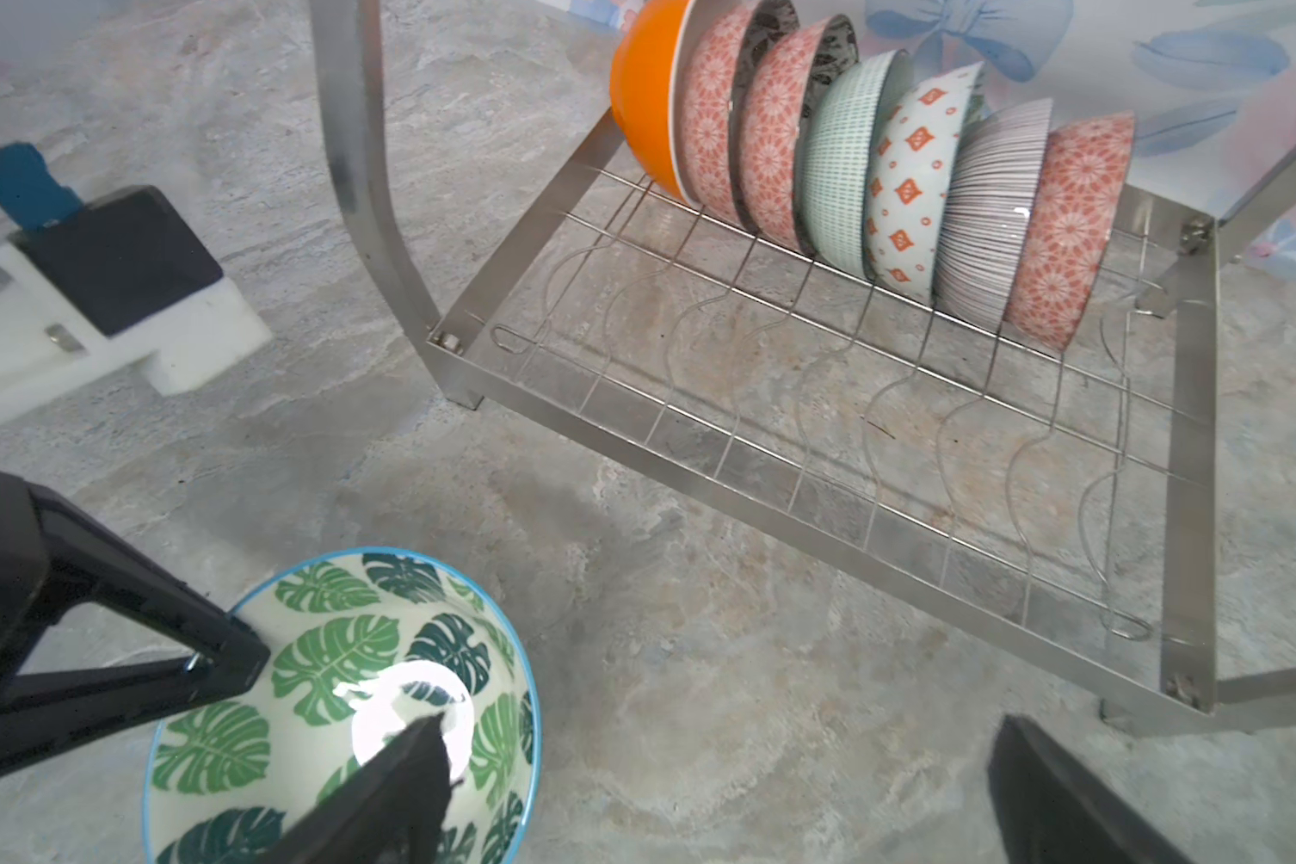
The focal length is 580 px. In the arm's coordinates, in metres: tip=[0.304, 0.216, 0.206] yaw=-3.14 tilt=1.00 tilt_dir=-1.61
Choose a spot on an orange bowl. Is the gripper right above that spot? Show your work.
Orange bowl: pixel (677, 15)
Spot straight below the gripper: (683, 768)
Error right in the image ≈ -0.016 m
Error up in the image ≈ 0.303 m
Image right, in the arm's axes = (cos(yaw), sin(yaw)) = (cos(-3.14), sin(-3.14)) = (-1.000, -0.002)
Image up, in the arm's axes = (-sin(yaw), cos(yaw)) = (0.002, -1.000)
Move = error right × image right + error up × image up = -0.016 × (-1.000, -0.002) + 0.303 × (0.002, -1.000) = (0.017, -0.303) m
Goal = tip + move = (0.304, 0.216) + (0.017, -0.303) = (0.321, -0.087) m
Distance to move = √(0.017² + (-0.303)²) = 0.303 m
Lined up (within 0.02 m)? 0.303 ≥ 0.02, so no
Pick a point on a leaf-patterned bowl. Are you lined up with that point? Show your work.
Leaf-patterned bowl: pixel (391, 643)
Spot straight below the gripper: (683, 768)
Error right in the image ≈ -0.118 m
Error up in the image ≈ 0.040 m
Image right, in the arm's axes = (cos(yaw), sin(yaw)) = (cos(-3.14), sin(-3.14)) = (-1.000, -0.002)
Image up, in the arm's axes = (-sin(yaw), cos(yaw)) = (0.002, -1.000)
Move = error right × image right + error up × image up = -0.118 × (-1.000, -0.002) + 0.040 × (0.002, -1.000) = (0.118, -0.040) m
Goal = tip + move = (0.304, 0.216) + (0.118, -0.040) = (0.422, 0.176) m
Distance to move = √(0.118² + (-0.040)²) = 0.125 m
Lined up (within 0.02 m)? 0.125 ≥ 0.02, so no
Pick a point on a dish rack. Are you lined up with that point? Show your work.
Dish rack: pixel (982, 471)
Spot straight below the gripper: (683, 768)
Error right in the image ≈ 0.171 m
Error up in the image ≈ 0.142 m
Image right, in the arm's axes = (cos(yaw), sin(yaw)) = (cos(-3.14), sin(-3.14)) = (-1.000, -0.002)
Image up, in the arm's axes = (-sin(yaw), cos(yaw)) = (0.002, -1.000)
Move = error right × image right + error up × image up = 0.171 × (-1.000, -0.002) + 0.142 × (0.002, -1.000) = (-0.171, -0.142) m
Goal = tip + move = (0.304, 0.216) + (-0.171, -0.142) = (0.133, 0.074) m
Distance to move = √((-0.171)² + (-0.142)²) = 0.222 m
Lined up (within 0.02 m)? 0.222 ≥ 0.02, so no
